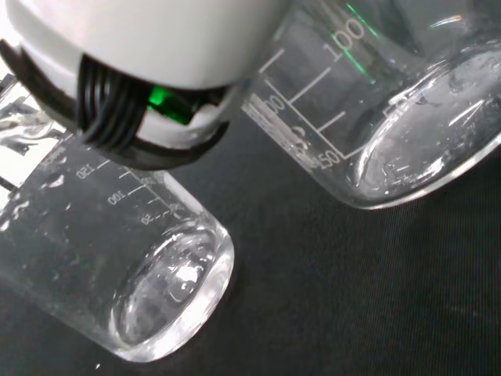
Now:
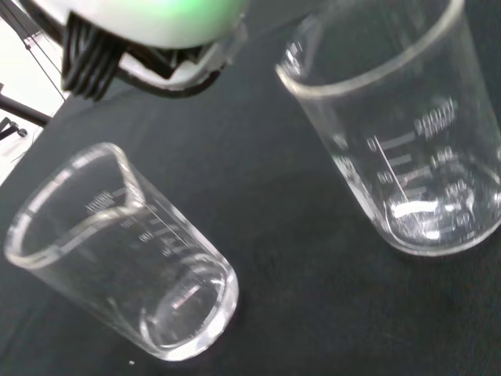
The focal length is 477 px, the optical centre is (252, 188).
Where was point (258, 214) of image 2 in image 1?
[264, 168]
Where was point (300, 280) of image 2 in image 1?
[314, 240]
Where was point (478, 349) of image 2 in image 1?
out of view
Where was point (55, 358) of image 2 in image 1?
[22, 363]
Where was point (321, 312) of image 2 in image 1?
[342, 281]
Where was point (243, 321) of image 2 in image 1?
[236, 303]
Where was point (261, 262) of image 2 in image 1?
[263, 225]
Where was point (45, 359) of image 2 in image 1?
[12, 365]
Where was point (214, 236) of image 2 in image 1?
[210, 201]
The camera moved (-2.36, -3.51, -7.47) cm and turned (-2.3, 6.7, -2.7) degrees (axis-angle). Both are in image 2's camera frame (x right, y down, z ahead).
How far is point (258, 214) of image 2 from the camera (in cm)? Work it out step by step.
In image 1: (264, 168)
Lens distortion: small
With the camera's turn undone = (264, 168) rotated by (2.3, -6.7, 2.7) degrees = (209, 148)
Parallax in y = 148 - 214 = -66 px
Pixels from centre = 148 - 188 = -40 px
Depth = (focal length * move down - pixels from centre * move ahead) / parallax = (477 * (-3.51) - (-40) * (-7.47)) / (-66) = (-1674.27 - 298.8) / (-66) = -1973.07 / (-66) = 29.9 cm
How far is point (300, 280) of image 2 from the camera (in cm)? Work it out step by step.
In image 1: (314, 240)
Lens distortion: small
With the camera's turn undone = (314, 240) rotated by (2.3, -6.7, 2.7) degrees = (256, 222)
Parallax in y = 222 - 280 = -58 px
Pixels from centre = 222 - 188 = 34 px
Depth = (focal length * move down - pixels from centre * move ahead) / parallax = (477 * (-3.51) - 34 * (-7.47)) / (-58) = (-1674.27 - (-253.98)) / (-58) = -1420.29 / (-58) = 24.5 cm
